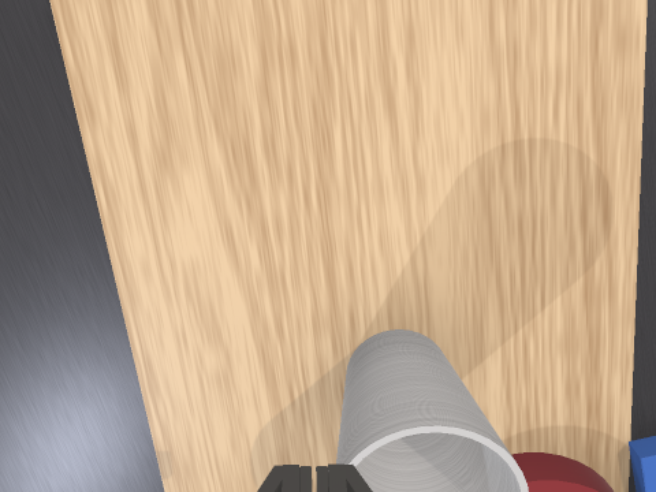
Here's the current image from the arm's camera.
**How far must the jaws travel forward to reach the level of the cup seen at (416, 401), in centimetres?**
roughly 14 cm

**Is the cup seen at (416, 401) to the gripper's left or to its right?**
right

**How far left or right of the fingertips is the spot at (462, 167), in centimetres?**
8 cm to the right

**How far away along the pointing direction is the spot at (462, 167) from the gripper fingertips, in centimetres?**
roughly 23 cm

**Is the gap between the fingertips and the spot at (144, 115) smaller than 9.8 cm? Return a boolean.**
false

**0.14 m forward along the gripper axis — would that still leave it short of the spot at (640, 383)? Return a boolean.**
true

